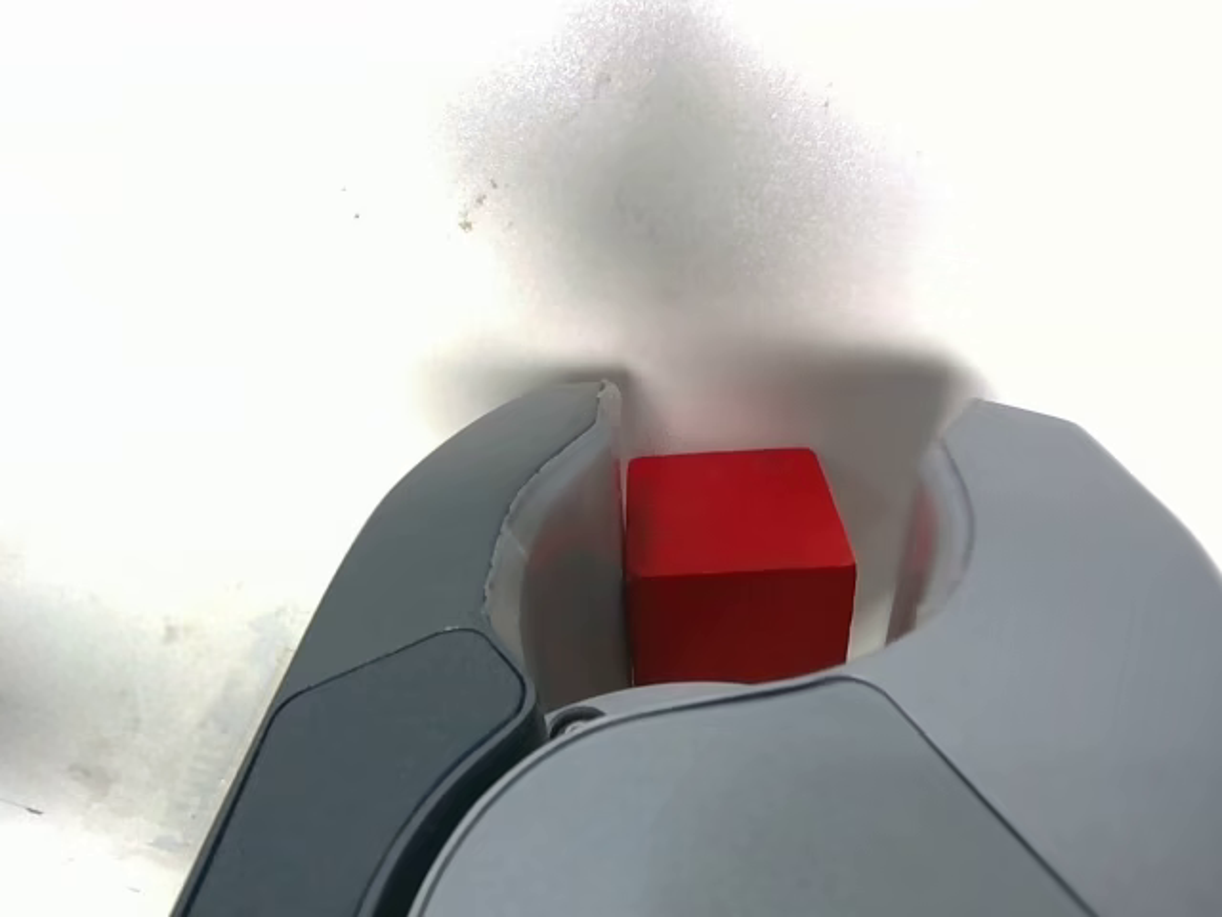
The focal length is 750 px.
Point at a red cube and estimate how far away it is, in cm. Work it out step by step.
Pixel: (739, 568)
Opposite edges: (627, 571), (854, 562)
Size in pixels = sqrt((854 - 627)^2 + (571 - 562)^2) = 227 px
Actual size ≈ 3.8 cm
Depth = focal length * actual size / size in pixels = 750 * 3.8 / 227 = 12.6 cm
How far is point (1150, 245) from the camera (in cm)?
13.2
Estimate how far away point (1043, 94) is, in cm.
12.0
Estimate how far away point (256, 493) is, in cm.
16.9
